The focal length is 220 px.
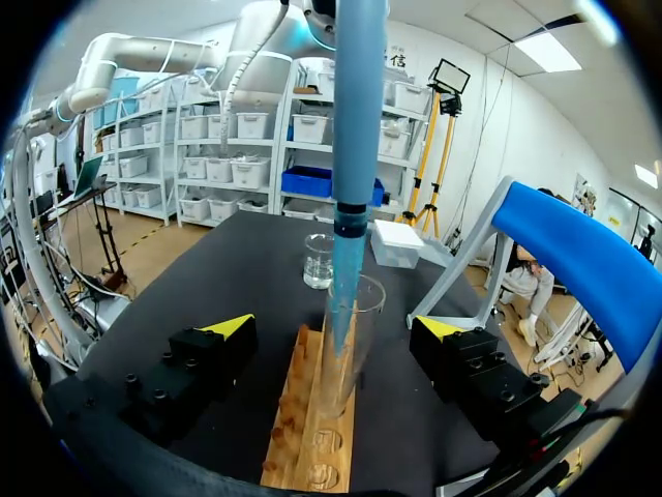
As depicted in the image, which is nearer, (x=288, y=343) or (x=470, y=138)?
(x=288, y=343)

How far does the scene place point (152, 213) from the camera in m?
1.98

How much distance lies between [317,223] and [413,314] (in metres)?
0.43

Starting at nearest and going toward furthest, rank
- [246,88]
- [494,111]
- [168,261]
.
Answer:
[246,88] < [168,261] < [494,111]

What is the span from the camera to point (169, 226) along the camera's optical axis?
1.99m

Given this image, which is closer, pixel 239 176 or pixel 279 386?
pixel 279 386

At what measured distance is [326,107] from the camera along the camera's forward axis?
72.05 inches

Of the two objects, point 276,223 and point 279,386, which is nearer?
point 279,386

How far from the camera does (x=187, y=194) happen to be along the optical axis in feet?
6.79

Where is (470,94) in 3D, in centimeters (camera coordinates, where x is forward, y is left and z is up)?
(167.7, -151.0, 164.7)

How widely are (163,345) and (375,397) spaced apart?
0.29 m

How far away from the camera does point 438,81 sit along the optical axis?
112.6cm

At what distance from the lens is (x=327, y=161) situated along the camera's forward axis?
7.167ft

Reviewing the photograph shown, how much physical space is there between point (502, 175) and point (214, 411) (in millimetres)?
3057

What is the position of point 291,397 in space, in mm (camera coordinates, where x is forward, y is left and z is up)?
(185, 47, -164)

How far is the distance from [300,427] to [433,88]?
1.89m

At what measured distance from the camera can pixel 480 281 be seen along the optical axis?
200.1cm

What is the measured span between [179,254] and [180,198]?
0.78 meters

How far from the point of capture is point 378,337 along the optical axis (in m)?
0.31

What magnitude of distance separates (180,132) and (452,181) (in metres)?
2.98

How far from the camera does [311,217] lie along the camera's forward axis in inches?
77.40

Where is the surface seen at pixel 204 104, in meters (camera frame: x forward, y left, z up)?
(1.630, 1.361, 1.432)

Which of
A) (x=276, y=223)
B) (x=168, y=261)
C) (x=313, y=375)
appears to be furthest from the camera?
(x=168, y=261)
